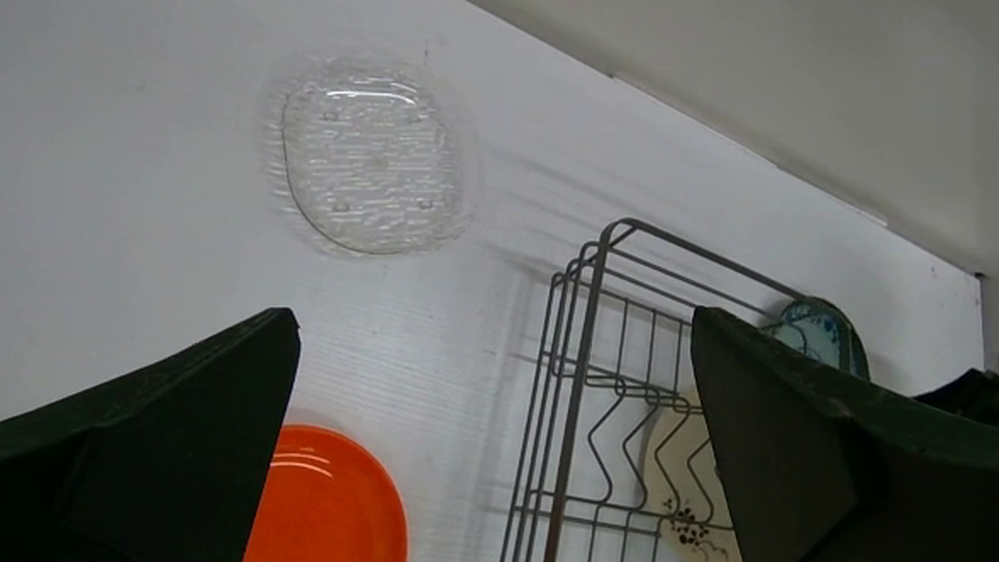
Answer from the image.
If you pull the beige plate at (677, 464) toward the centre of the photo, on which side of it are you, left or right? Left
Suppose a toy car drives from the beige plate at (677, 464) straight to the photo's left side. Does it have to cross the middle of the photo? Yes
